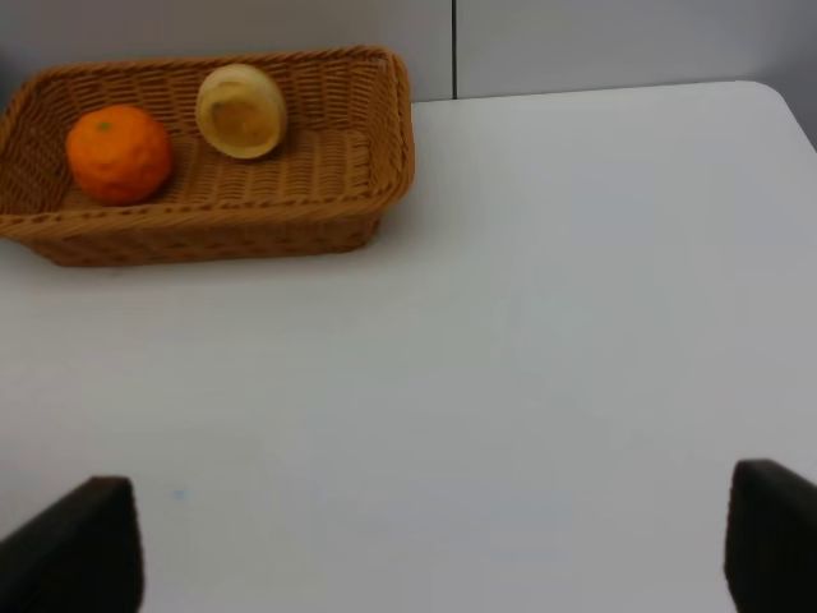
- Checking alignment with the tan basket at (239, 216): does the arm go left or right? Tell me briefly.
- Going by the photo, left.
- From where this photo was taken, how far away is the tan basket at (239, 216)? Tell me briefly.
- Somewhere near 474 millimetres.
